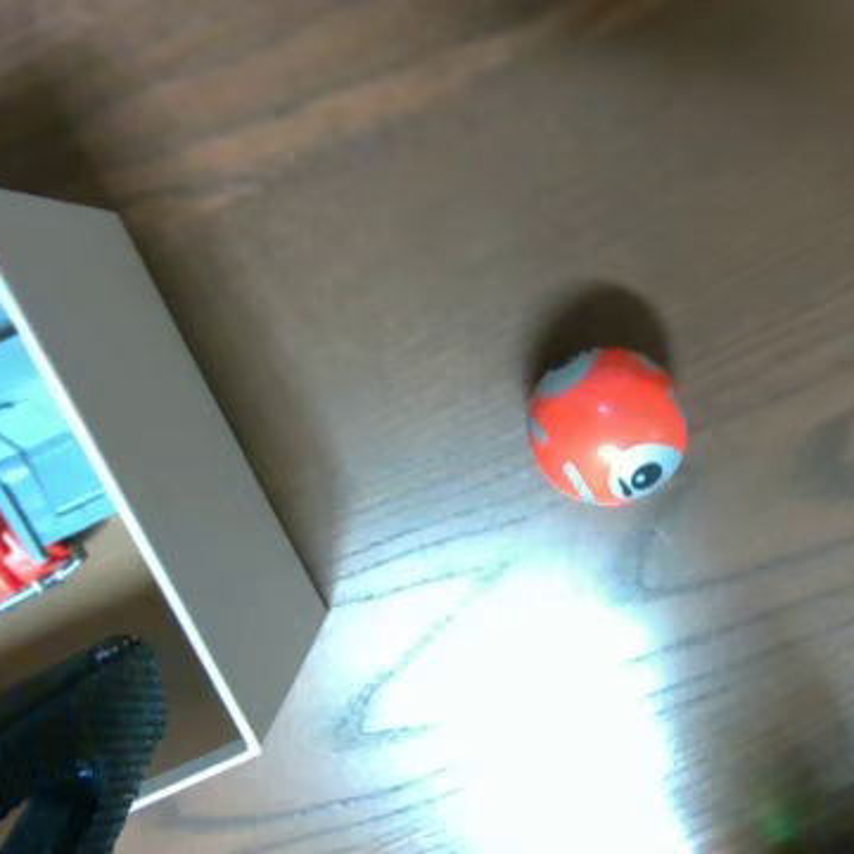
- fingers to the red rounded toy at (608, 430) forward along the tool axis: 17.0 centimeters
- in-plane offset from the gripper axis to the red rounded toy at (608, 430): 3.1 centimeters right, 4.2 centimeters down
